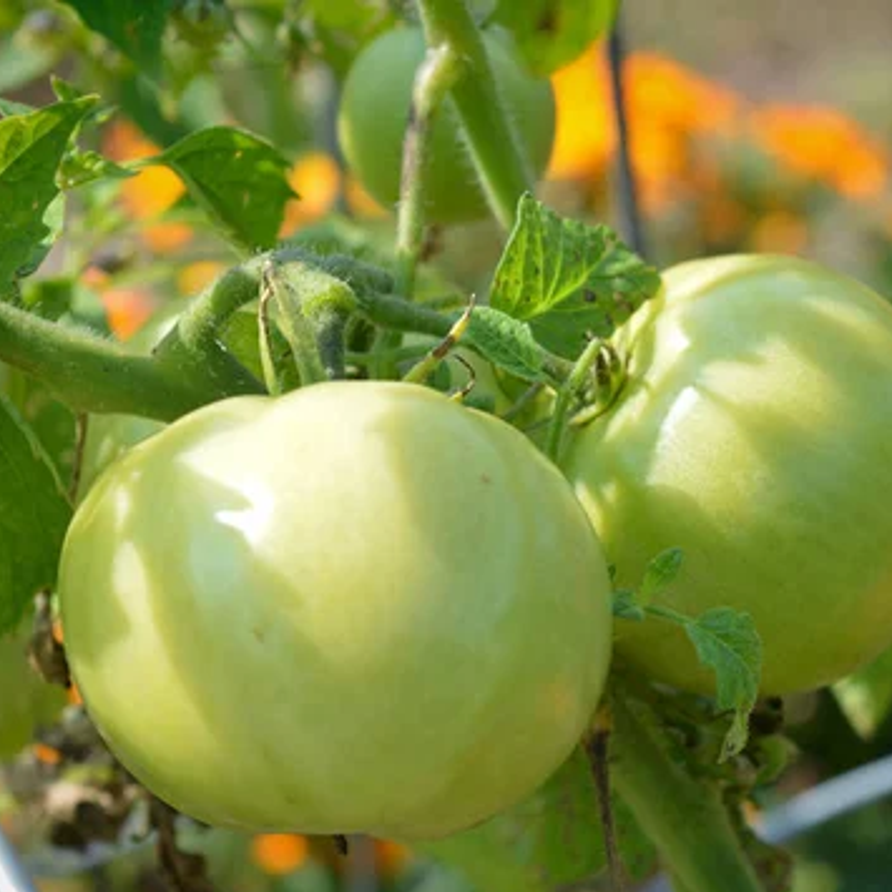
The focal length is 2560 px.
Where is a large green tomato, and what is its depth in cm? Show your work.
Location: (335, 614)
Edge pixels: (59, 594), (611, 629)
Apparent size = sqrt((611 - 59)^2 + (629 - 594)^2) = 553 px
Physical size: about 8.1 cm
Depth = focal length * physical size / apparent size = 2560 * 8.1 / 553 = 37.5 cm
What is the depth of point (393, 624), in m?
0.367
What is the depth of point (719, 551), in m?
0.418
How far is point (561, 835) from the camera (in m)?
0.533
